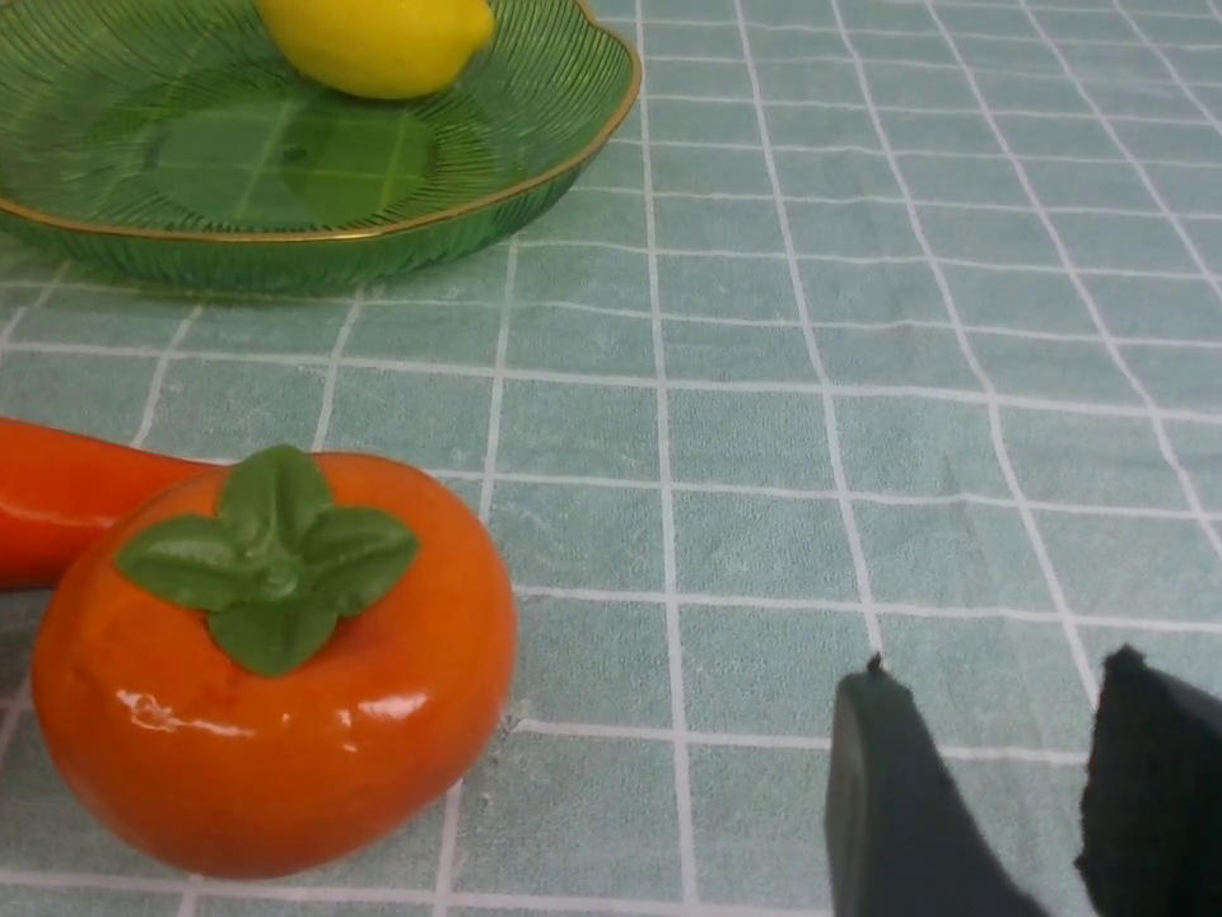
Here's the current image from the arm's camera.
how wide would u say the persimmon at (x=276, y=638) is 8.8 centimetres
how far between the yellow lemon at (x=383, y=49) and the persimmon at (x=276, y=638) 30.6 centimetres
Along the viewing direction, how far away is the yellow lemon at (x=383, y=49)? 43.6 centimetres
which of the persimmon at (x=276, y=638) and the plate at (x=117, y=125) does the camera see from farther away The plate
